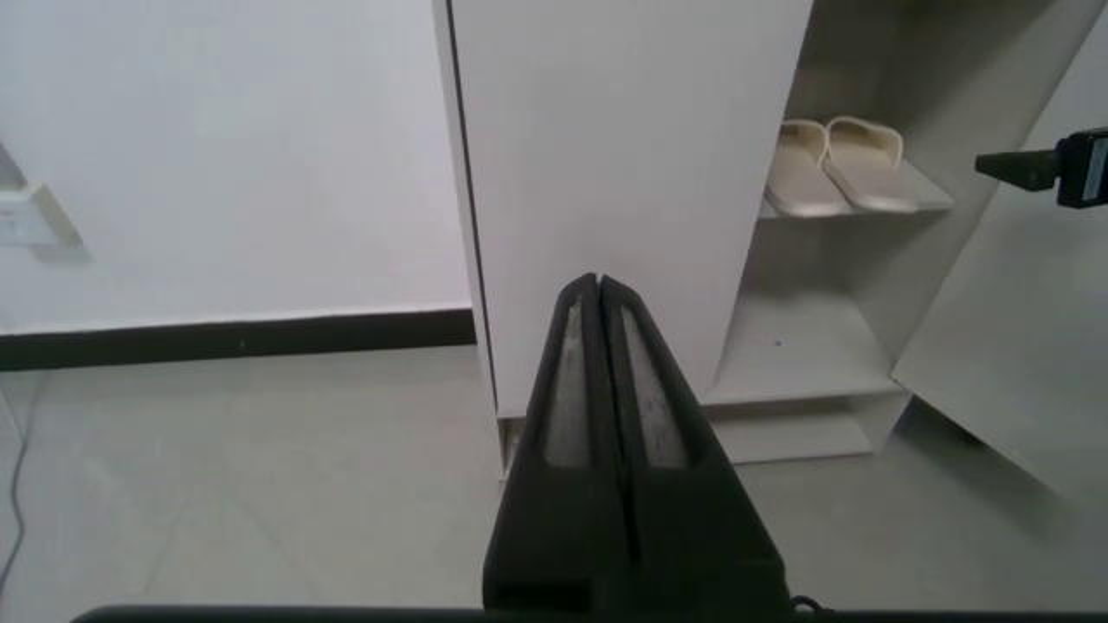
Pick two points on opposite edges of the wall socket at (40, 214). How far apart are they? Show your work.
True size: about 6.7 cm
Edges: (40, 184), (40, 244)
Apparent size = 244 - 184 = 60 px
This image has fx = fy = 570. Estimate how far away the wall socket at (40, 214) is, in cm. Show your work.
Distance from the camera = focal length * true size / apparent size = 570 * 6.7 / 60 = 63.6 cm
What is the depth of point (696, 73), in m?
0.348
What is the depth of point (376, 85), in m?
0.555
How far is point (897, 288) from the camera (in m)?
0.563
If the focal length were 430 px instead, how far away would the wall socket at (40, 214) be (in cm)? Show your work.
Distance from the camera = focal length * true size / apparent size = 430 * 6.7 / 60 = 48.0 cm
